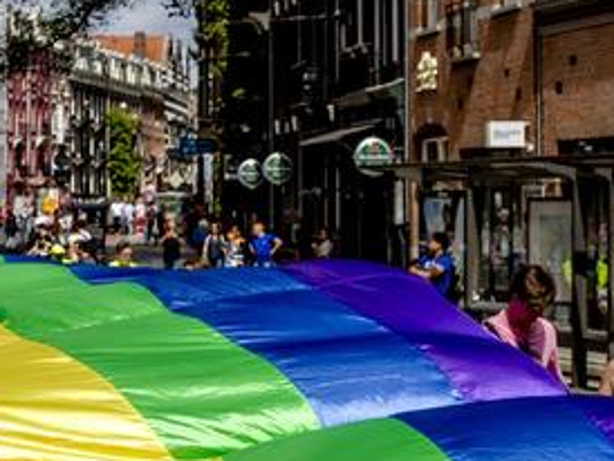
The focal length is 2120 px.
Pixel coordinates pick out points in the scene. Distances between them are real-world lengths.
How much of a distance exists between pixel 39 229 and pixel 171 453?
25049 mm

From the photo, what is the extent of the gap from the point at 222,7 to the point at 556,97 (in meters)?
14.9

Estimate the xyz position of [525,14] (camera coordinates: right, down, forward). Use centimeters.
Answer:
(335, -332, 3292)

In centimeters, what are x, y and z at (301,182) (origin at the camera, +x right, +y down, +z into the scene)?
(-14, -117, 5156)

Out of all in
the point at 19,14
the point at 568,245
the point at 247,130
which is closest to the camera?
the point at 568,245

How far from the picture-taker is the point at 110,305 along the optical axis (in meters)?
11.4

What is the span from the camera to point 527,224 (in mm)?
24211

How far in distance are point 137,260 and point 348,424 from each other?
180 feet

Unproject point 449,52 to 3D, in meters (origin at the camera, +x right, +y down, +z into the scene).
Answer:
(2.45, -3.07, 36.89)

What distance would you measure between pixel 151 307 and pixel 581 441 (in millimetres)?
3756

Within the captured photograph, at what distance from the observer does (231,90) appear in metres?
59.6

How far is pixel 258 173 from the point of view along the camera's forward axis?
167 ft

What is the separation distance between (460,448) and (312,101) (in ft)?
137

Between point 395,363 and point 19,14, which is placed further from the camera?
point 19,14

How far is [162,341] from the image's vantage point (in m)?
10.3

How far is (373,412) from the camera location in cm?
963

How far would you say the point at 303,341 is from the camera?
10398mm

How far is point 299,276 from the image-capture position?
1205cm

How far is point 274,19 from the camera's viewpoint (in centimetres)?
4992

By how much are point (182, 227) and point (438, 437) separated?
60310mm

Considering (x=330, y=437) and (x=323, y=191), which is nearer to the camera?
(x=330, y=437)

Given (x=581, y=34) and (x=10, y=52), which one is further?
(x=10, y=52)

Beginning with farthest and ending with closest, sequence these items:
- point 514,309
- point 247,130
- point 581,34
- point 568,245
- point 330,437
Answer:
point 247,130 > point 581,34 > point 568,245 > point 514,309 > point 330,437
